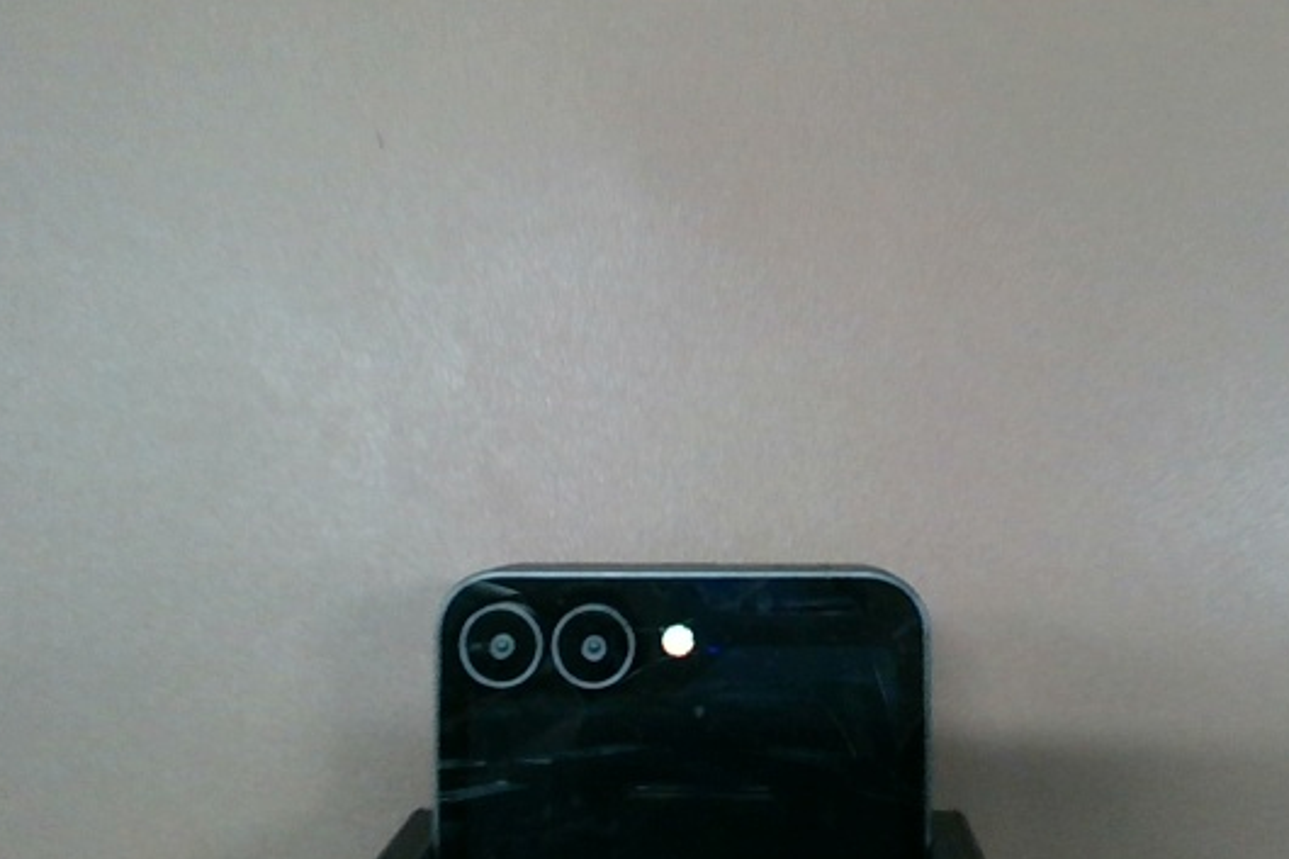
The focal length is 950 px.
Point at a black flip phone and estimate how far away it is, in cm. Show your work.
Pixel: (682, 753)
Endpoints: (438, 815), (927, 815)
Apparent size = 927 - 438 = 489 px
Physical size ≈ 7.2 cm
Distance from the camera = focal length · physical size / apparent size = 950 · 7.2 / 489 = 14.0 cm
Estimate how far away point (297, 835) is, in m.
0.162
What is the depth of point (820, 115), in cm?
18.2
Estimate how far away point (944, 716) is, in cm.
17.2
